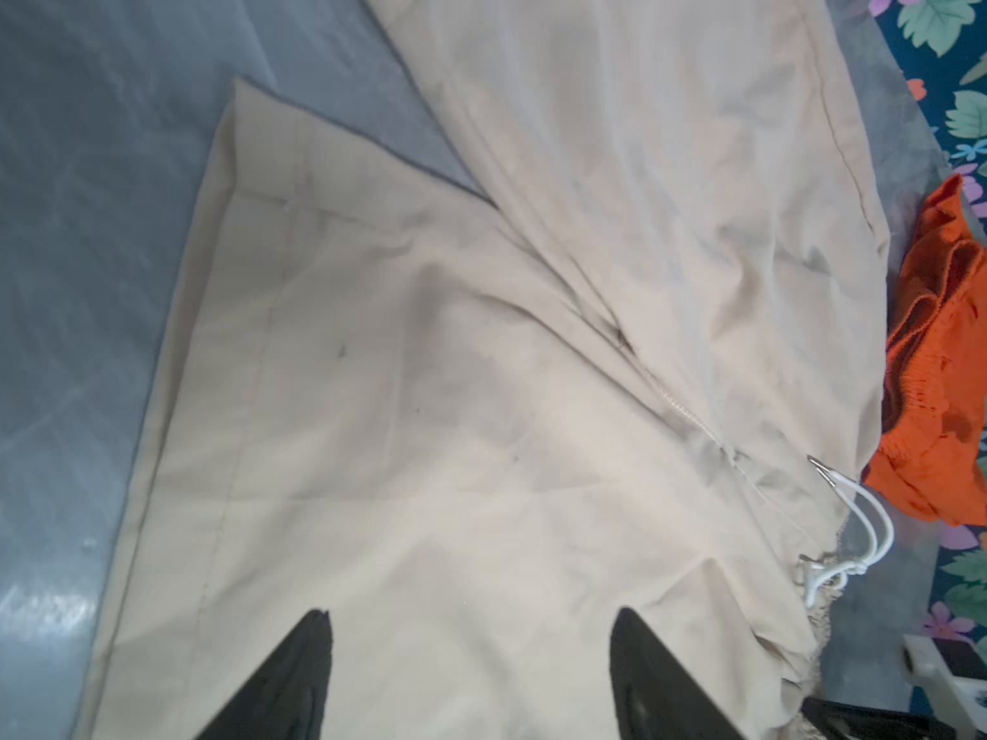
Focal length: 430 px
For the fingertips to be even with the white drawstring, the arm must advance 7 inches.
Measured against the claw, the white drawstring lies right.
